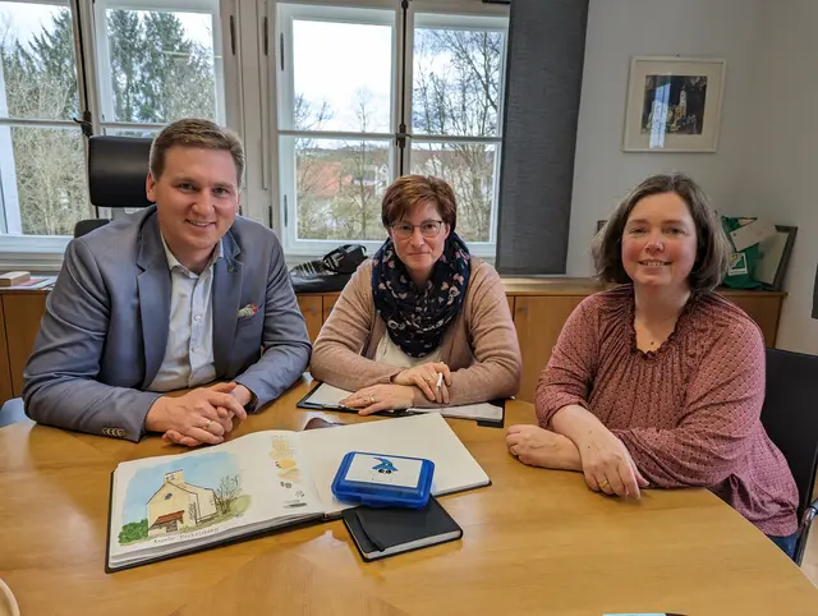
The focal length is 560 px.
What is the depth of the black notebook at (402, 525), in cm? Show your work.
Edge pixels: (351, 537), (449, 513)
Actual size ≈ 14.5 cm
Size in pixels = √((449 − 351)² + (537 − 513)²) = 101 px
Distance = focal length × actual size / size in pixels = 560 × 14.5 / 101 = 80.4 cm
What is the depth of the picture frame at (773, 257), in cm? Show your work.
Edge pixels: (782, 225), (764, 288)
Actual size ≈ 32.7 cm
Size in pixels = √((782 − 764)² + (288 − 225)²) = 66 px
Distance = focal length × actual size / size in pixels = 560 × 32.7 / 66 = 277.5 cm
